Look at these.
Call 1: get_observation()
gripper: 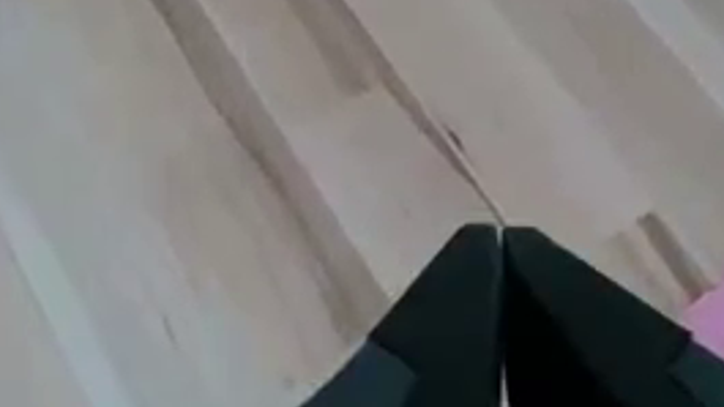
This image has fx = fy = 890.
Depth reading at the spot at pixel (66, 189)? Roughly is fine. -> 28 centimetres.
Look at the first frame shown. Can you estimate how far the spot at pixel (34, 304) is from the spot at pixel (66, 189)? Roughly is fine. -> 4 centimetres.
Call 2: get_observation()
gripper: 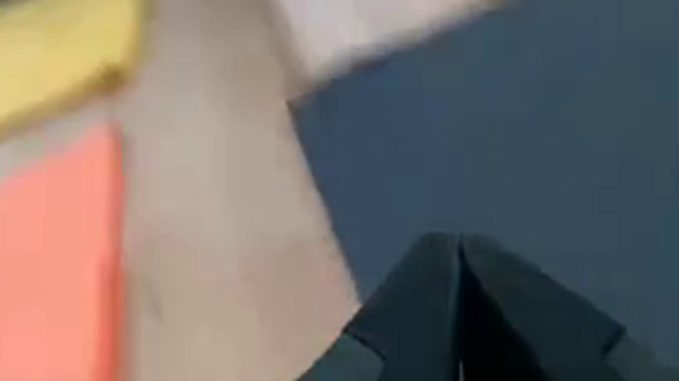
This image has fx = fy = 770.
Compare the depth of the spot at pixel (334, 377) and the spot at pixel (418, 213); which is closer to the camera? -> The spot at pixel (334, 377).
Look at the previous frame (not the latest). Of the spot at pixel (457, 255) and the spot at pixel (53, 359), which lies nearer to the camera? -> The spot at pixel (457, 255).
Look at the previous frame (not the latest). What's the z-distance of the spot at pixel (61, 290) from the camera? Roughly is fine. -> 27 centimetres.
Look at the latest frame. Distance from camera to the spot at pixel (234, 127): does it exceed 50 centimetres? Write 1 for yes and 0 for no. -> 0
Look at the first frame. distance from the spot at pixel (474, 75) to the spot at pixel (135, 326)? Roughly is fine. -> 13 centimetres.
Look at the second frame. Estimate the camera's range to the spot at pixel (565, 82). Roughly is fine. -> 31 centimetres.
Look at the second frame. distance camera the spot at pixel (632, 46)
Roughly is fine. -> 31 centimetres.
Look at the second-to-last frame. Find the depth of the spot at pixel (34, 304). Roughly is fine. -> 26 centimetres.
